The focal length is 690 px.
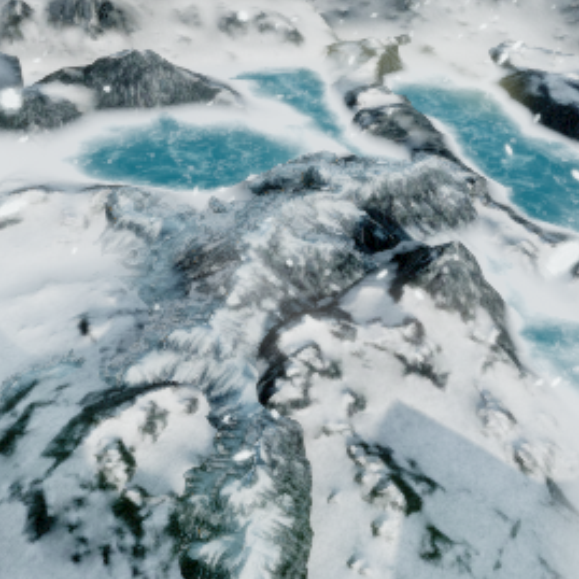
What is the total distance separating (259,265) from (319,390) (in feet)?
3.95

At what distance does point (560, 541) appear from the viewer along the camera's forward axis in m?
4.14

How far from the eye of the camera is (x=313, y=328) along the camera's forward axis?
4.93 metres

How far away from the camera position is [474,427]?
15.2ft

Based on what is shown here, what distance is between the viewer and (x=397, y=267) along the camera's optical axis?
228 inches

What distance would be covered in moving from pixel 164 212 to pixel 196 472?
308 centimetres

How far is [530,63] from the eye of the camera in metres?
10.6

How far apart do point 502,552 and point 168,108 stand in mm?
6448

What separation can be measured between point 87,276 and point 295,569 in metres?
3.08

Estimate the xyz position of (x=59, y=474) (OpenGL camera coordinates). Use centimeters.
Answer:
(-121, -95, -416)

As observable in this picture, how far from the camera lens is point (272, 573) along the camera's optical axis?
3752 millimetres

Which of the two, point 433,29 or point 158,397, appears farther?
point 433,29

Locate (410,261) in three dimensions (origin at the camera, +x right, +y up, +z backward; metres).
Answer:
(1.01, 0.25, -5.67)

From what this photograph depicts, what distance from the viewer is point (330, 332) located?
16.1 ft

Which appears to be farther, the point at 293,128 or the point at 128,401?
the point at 293,128

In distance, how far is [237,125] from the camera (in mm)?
8585

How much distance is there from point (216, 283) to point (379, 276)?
1.32m

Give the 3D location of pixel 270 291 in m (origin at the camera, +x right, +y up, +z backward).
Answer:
(-0.12, 0.02, -5.29)

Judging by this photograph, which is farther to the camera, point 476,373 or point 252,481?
point 476,373

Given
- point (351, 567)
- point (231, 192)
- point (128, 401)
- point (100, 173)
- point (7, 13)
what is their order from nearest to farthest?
point (351, 567)
point (128, 401)
point (231, 192)
point (100, 173)
point (7, 13)

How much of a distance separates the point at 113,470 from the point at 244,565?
91 cm

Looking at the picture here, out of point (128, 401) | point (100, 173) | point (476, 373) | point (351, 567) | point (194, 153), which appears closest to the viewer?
point (351, 567)

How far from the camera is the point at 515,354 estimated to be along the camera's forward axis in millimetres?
5296
